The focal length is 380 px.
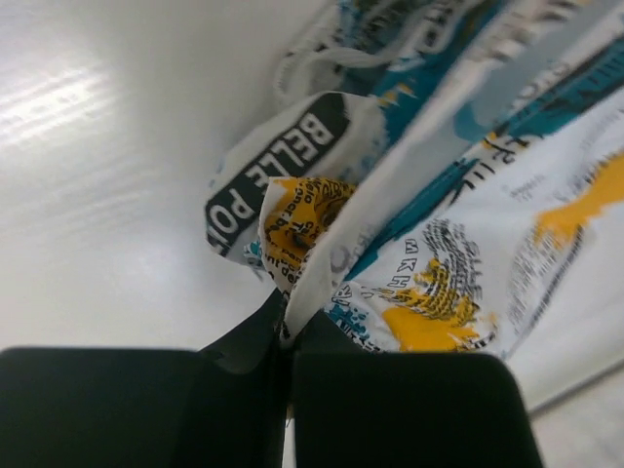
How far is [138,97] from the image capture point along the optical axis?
0.166 metres

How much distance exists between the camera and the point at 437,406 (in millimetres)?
31

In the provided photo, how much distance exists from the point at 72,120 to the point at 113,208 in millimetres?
43

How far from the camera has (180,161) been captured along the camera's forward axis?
18.5cm

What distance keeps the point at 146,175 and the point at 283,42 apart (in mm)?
89

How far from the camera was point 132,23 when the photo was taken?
0.153m

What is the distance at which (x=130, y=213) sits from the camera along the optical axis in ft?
0.619

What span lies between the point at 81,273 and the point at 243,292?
3.44 inches

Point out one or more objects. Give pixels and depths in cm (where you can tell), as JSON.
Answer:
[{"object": "cloth", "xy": [294, 295], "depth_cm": 10.6}, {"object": "shorts", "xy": [449, 195]}]

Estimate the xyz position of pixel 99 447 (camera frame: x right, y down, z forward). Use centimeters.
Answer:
(-1.6, 1.6, 2.9)

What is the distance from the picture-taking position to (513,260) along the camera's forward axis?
20.6 cm

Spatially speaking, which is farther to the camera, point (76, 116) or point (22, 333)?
point (22, 333)

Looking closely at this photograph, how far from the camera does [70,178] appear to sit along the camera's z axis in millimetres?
173

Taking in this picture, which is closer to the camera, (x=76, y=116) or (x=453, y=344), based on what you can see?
(x=76, y=116)

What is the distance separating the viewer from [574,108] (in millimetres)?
135

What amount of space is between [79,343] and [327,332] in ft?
0.622

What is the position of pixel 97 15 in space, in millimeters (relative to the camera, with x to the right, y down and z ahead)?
(-84, -87, 148)

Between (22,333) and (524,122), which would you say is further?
(22,333)
